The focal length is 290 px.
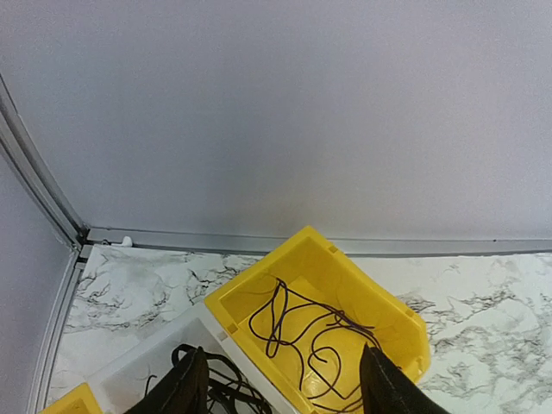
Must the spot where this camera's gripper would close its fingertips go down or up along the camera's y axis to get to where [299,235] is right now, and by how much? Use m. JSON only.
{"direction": "up", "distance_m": 0.032}

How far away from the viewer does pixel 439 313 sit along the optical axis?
0.960 ft

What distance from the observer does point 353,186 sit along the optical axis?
29.7cm

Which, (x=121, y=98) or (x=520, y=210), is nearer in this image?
(x=121, y=98)

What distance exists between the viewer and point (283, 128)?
246 millimetres

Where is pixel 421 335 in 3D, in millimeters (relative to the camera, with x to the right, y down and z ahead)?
(115, 101, 206)

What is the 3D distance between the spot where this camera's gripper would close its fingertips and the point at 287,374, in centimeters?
18.7

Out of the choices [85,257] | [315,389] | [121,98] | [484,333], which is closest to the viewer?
[121,98]

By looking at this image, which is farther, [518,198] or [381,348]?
[518,198]

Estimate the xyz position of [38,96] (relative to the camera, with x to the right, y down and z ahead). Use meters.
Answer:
(-0.244, -0.117, 0.206)

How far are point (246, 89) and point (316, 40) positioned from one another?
0.225ft

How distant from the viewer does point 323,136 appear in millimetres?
251

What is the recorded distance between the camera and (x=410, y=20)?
16.4cm

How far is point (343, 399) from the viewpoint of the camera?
23.5cm

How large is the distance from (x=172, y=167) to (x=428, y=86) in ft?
0.828

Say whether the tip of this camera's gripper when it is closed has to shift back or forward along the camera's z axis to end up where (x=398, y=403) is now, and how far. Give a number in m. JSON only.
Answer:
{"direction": "back", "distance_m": 0.035}

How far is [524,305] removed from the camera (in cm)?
29.0

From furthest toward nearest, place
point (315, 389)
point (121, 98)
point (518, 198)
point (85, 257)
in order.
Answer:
point (85, 257) → point (518, 198) → point (315, 389) → point (121, 98)

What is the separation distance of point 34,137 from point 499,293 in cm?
61.2

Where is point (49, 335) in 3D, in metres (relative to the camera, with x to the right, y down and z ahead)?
(-0.304, 0.162, 0.275)

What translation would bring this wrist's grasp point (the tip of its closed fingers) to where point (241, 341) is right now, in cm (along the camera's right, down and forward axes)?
(-3.0, 4.2, 10.7)

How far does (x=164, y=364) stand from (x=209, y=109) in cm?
21.3

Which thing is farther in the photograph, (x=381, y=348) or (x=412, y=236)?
(x=412, y=236)

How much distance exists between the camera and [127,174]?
291 millimetres

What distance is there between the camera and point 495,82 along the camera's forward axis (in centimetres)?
18.9

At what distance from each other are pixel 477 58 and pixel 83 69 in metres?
0.333

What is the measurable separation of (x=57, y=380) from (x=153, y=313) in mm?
149
